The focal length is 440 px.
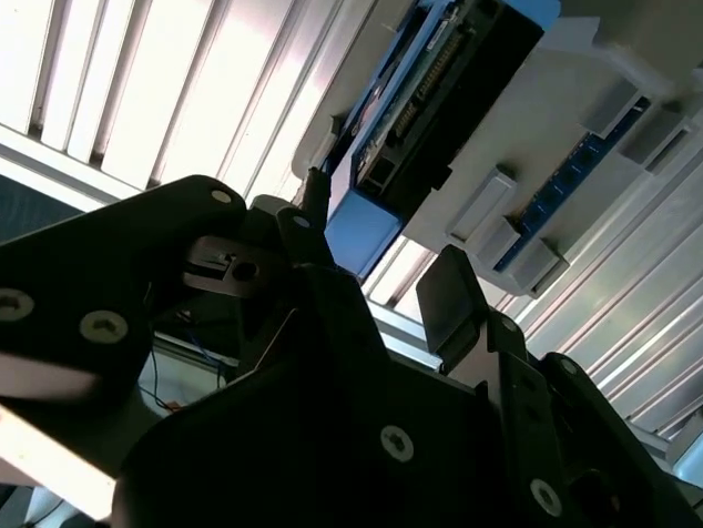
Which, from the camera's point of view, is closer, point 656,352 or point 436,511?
point 436,511

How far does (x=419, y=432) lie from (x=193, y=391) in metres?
1.432

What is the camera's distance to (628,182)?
29.9cm

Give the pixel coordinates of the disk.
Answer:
[440,109]

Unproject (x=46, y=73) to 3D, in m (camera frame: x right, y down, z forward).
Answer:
(-0.190, -0.118, 0.268)

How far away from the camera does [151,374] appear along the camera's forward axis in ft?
4.358

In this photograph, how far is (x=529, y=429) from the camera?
0.078 m

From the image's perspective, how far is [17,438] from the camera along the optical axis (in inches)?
2.36

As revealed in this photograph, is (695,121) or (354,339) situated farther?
(695,121)

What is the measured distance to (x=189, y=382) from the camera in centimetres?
134.1

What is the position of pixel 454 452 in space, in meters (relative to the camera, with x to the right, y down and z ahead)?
(0.017, 0.031, 0.072)

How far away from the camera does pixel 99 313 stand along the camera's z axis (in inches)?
2.59

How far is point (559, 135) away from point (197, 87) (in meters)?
0.232

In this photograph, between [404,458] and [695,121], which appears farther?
[695,121]

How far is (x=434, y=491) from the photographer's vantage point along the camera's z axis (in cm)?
6.4

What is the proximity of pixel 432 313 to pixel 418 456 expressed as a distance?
0.074 metres

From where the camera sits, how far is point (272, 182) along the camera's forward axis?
30.5 centimetres

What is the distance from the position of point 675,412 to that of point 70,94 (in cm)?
57.1
